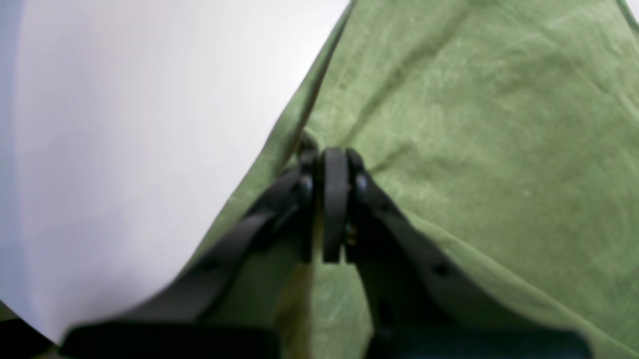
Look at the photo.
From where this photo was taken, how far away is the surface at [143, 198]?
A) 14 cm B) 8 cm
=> A
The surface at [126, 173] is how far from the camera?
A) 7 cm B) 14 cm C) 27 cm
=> B
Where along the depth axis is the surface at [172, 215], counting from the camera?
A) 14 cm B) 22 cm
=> A
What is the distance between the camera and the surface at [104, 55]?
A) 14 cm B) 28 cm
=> A
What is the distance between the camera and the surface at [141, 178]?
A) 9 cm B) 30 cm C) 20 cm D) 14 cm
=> D
